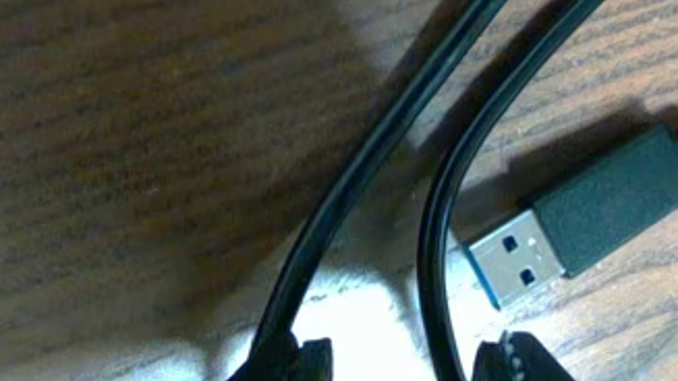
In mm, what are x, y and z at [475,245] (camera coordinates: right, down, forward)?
(22, 9, 107)

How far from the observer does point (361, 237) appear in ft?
0.354

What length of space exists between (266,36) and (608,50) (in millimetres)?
56

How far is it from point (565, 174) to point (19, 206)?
8.2cm

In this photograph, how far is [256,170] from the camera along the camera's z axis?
0.100m

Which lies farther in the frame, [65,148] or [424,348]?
[424,348]

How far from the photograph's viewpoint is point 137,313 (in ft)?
0.340

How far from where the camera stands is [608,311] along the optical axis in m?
0.125

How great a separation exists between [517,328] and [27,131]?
85 mm

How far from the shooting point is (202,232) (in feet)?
0.334

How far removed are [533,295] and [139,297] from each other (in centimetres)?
6.6

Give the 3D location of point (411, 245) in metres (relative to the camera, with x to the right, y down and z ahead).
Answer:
(0.012, 0.009, 0.110)

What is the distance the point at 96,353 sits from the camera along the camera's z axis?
0.104 m

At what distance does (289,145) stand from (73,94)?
1.17 inches

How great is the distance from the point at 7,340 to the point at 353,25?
0.066m

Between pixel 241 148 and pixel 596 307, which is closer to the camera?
pixel 241 148

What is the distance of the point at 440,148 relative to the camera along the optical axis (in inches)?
4.17

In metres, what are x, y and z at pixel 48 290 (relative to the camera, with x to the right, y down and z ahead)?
(-0.040, 0.014, 0.100)

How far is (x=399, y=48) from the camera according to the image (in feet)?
0.324

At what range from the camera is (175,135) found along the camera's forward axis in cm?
9.6
